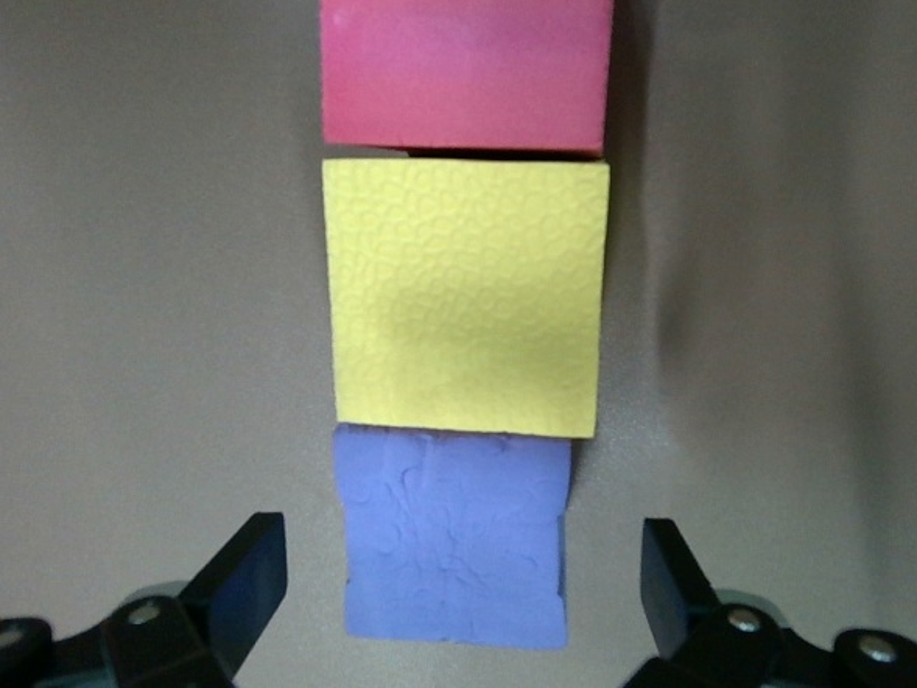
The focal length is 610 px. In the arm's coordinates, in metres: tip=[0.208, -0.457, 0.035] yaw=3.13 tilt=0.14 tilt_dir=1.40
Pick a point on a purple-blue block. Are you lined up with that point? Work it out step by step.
Purple-blue block: pixel (455, 516)
Where the gripper would land: (465, 549)
Gap right in the picture ≈ 0.000 m
Gap up in the picture ≈ 0.020 m
Picture right, in the arm's axes = (cos(yaw), sin(yaw)) = (cos(3.13), sin(3.13)) = (-1.000, 0.012)
Picture up, in the arm's axes = (-sin(yaw), cos(yaw)) = (-0.012, -1.000)
Move = gap right × picture right + gap up × picture up = 0.000 × (-1.000, 0.012) + 0.020 × (-0.012, -1.000) = (0.000, -0.020) m
New position = tip + move = (0.208, -0.457) + (0.000, -0.020) = (0.208, -0.477) m
Distance to move = √(0.000² + (-0.020)²) = 0.02000 m
Lined up (within 0.02 m)? 0.02000 ≥ 0.02, so no
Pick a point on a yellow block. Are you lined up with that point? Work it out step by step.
Yellow block: pixel (464, 263)
Where the gripper would land: (465, 549)
Gap right in the picture ≈ 0.004 m
Gap up in the picture ≈ 0.081 m
Picture right, in the arm's axes = (cos(yaw), sin(yaw)) = (cos(3.13), sin(3.13)) = (-1.000, 0.012)
Picture up, in the arm's axes = (-sin(yaw), cos(yaw)) = (-0.012, -1.000)
Move = gap right × picture right + gap up × picture up = 0.004 × (-1.000, 0.012) + 0.081 × (-0.012, -1.000) = (-0.005, -0.081) m
New position = tip + move = (0.208, -0.457) + (-0.005, -0.081) = (0.203, -0.538) m
Distance to move = √((-0.005)² + (-0.081)²) = 0.081 m
Lined up (within 0.02 m)? 0.081 ≥ 0.02, so no
